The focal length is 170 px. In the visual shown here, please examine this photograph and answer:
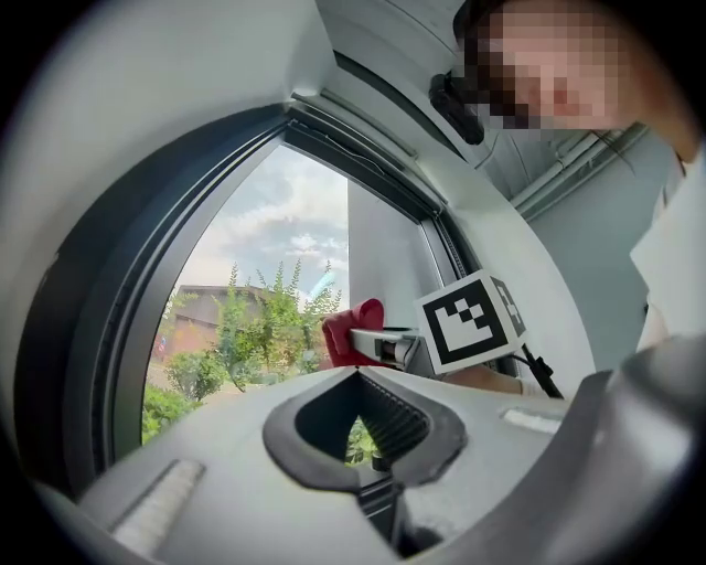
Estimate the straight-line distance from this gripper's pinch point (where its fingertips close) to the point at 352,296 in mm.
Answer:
1193

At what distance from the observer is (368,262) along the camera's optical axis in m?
1.210

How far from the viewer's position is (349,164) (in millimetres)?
492

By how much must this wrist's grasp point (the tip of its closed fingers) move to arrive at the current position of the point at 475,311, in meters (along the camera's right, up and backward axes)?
(0.078, 0.032, 0.008)

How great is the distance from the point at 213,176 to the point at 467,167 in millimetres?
968

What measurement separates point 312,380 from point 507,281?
621 mm

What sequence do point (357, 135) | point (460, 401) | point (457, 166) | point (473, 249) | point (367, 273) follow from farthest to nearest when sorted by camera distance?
1. point (367, 273)
2. point (457, 166)
3. point (473, 249)
4. point (357, 135)
5. point (460, 401)

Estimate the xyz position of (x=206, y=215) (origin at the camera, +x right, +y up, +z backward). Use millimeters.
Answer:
(-202, 91, -174)

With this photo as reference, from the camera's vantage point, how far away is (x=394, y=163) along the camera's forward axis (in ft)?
1.698

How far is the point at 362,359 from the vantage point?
0.210 metres

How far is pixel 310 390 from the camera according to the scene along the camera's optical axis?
0.074 m

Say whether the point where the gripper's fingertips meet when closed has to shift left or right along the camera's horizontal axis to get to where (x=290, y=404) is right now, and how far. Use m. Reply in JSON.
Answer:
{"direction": "left", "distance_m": 0.036}

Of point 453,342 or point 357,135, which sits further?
point 357,135

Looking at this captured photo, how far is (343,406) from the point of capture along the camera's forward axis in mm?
84

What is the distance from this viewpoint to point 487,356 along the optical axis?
0.294ft

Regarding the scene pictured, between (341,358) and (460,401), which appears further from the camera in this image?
(341,358)

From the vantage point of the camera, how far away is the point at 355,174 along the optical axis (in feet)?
1.758

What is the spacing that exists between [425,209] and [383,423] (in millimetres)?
732

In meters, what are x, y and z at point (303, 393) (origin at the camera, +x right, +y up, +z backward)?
(-0.025, -0.054, -0.070)

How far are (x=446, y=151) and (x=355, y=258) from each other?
39.92 inches

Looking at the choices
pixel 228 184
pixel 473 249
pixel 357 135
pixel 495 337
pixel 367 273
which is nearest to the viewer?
pixel 495 337

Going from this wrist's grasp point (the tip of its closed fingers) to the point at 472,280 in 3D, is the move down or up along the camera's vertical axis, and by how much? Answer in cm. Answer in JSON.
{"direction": "up", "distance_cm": 5.4}

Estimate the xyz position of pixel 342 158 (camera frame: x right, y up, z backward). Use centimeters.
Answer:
(-3.9, 40.4, -46.8)

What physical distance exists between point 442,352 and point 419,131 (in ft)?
4.577

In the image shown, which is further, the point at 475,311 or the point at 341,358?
the point at 341,358

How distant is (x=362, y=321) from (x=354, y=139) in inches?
21.86

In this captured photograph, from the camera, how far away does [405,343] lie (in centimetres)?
15.0
